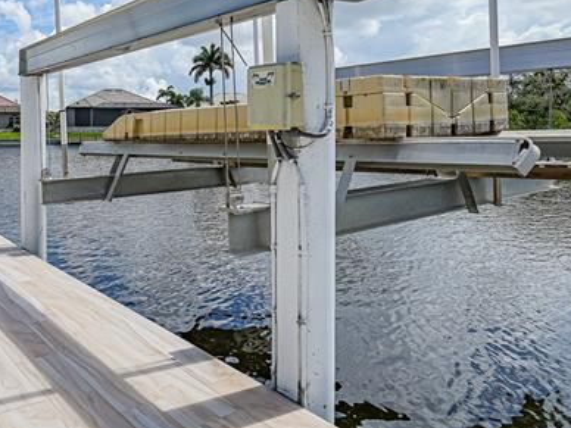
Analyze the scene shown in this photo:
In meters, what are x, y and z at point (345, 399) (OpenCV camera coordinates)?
(0.37, 1.42, 4.93)

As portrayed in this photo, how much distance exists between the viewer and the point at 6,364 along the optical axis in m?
3.05

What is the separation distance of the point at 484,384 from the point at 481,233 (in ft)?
21.6

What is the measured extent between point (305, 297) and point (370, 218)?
1.99 m

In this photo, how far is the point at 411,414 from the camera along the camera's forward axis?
4780 millimetres

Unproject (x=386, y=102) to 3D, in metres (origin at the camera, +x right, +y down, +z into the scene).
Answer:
(0.66, -0.82, 4.27)

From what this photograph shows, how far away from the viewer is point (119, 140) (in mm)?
6673

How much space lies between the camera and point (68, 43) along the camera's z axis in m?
4.77

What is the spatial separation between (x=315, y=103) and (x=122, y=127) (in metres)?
4.32

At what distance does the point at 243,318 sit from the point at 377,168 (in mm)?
2448

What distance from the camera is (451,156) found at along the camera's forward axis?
4.13m

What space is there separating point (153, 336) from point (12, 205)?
369 inches

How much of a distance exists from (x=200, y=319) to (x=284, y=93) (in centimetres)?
402

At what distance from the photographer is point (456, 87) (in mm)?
4935

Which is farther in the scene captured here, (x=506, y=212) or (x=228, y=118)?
(x=506, y=212)

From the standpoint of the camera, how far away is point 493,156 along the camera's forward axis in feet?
12.9

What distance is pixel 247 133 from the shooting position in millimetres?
5172

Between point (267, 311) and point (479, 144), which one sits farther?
point (267, 311)

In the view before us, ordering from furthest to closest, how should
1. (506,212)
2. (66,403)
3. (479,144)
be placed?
(506,212) → (479,144) → (66,403)

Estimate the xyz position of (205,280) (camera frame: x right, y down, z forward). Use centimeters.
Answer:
(-114, 87, 767)

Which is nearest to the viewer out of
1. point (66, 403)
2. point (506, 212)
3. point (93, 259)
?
point (66, 403)

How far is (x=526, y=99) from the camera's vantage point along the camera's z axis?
3168 cm
